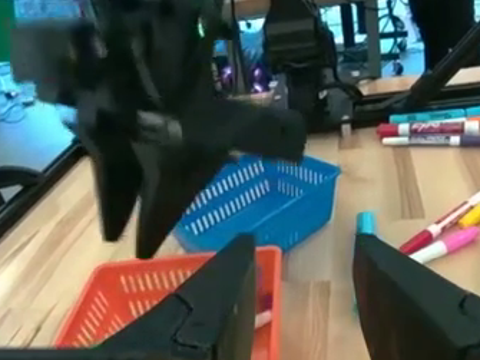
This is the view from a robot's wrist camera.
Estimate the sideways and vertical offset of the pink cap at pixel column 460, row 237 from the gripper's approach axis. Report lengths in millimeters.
You'd move 155 mm right and 128 mm down.
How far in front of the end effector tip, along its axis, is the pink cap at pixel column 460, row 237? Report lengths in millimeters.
I'd say 258 mm.
